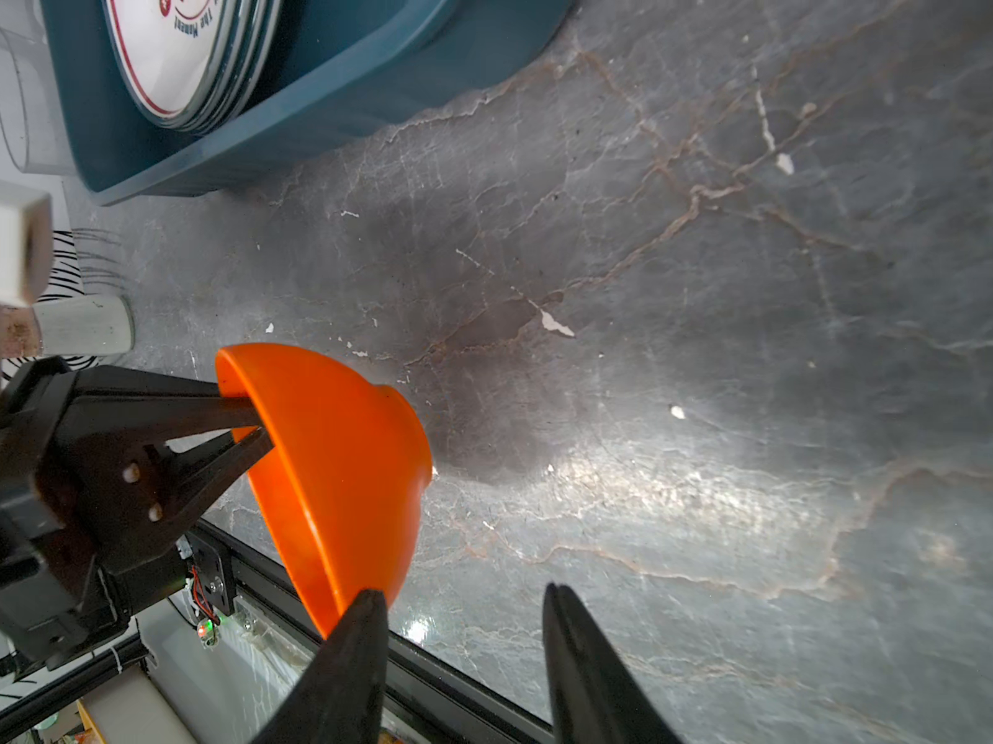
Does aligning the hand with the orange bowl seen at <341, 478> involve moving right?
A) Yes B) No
B
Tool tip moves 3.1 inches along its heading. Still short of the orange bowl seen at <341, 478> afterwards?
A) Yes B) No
B
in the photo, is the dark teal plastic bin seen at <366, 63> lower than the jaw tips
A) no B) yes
A
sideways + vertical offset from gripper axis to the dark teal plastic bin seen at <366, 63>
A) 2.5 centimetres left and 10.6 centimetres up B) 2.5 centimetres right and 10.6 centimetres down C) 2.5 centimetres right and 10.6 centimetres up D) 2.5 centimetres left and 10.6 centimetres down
A
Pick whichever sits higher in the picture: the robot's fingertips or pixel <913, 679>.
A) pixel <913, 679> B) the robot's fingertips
B
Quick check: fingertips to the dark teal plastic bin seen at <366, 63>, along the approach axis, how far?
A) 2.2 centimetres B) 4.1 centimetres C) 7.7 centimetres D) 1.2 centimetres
C
